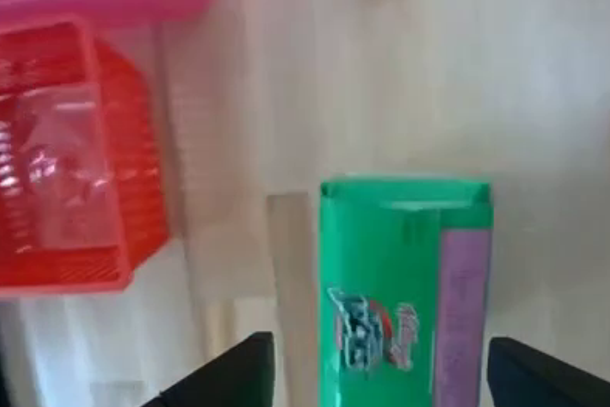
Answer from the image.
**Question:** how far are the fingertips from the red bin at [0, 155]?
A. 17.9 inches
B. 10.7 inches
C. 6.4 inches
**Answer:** B.

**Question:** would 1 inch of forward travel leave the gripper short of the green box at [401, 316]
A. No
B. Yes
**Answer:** A.

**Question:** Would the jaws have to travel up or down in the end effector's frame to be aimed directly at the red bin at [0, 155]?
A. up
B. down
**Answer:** A.

